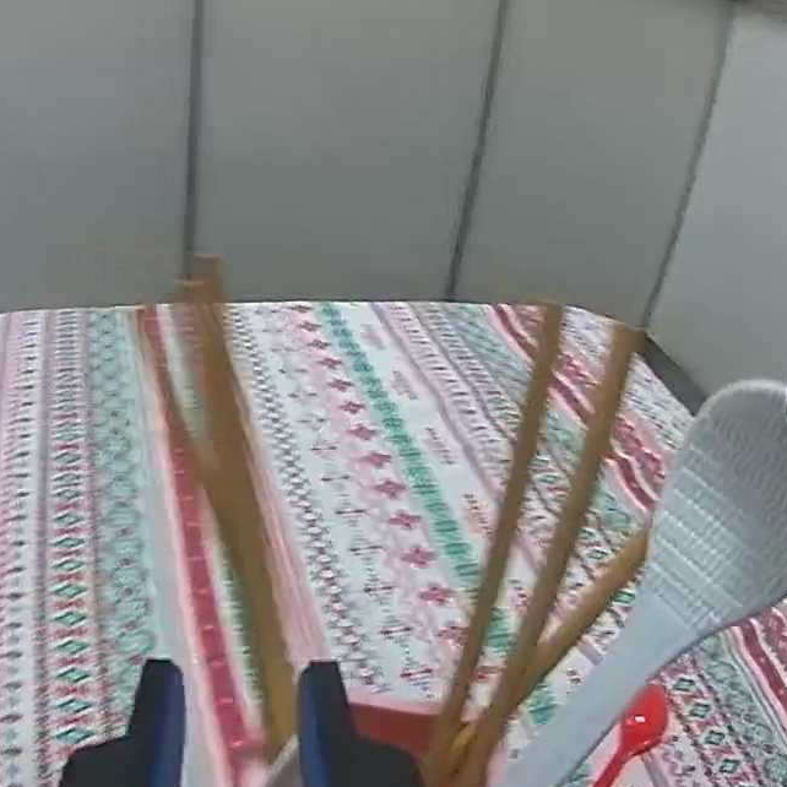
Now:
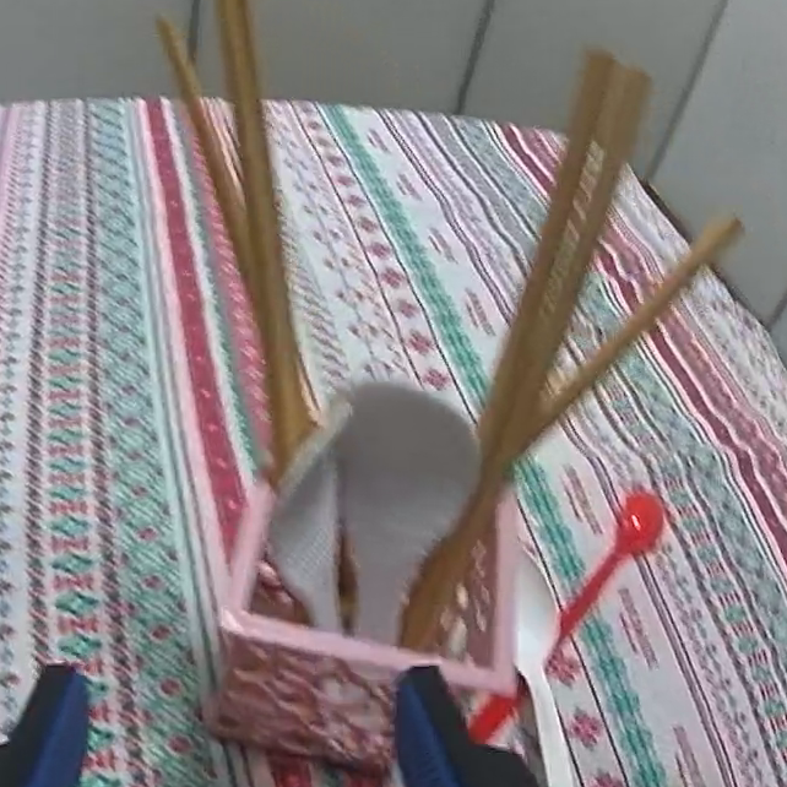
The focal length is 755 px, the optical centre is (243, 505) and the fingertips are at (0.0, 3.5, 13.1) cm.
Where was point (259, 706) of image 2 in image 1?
out of view
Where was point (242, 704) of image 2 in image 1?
out of view
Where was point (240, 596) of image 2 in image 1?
out of view
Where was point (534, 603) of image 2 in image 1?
out of view
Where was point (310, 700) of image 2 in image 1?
out of view
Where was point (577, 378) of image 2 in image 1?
[581, 607]
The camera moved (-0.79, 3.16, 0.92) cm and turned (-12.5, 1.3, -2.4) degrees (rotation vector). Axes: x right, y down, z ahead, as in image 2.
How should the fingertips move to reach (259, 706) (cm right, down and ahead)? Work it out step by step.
Match in image 1: out of view, so can't triangulate
Depth ~ 22.5 cm
Right of the camera ~ 0.5 cm
Down from the camera ~ 6.2 cm
From the fingertips = (right, down, depth) - fingertips = (0.5, 6.2, 22.5) - (0.0, 3.5, 13.1) = (0.5, 2.7, 9.4) cm
Between the fingers? no
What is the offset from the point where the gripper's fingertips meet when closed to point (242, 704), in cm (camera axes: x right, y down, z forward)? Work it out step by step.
Match in image 1: out of view, so can't triangulate
Depth ~ 22.6 cm
Right of the camera = (x - centre x) * depth / focal length = (242 - 243) * 22.6 / 755 = 0.0 cm
Down from the camera = (y - centre y) * depth / focal length = (704 - 505) * 22.6 / 755 = 6.0 cm
From the fingertips = (right, down, depth) - fingertips = (0.0, 6.0, 22.6) - (0.0, 3.5, 13.1) = (0.0, 2.5, 9.5) cm
Between the fingers? no
